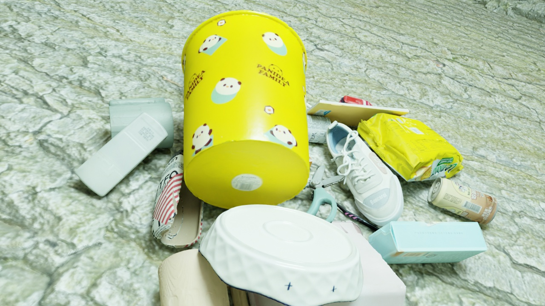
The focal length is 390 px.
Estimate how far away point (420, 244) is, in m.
0.618
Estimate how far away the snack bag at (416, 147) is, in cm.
82.4
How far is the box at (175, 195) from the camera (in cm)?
61.1
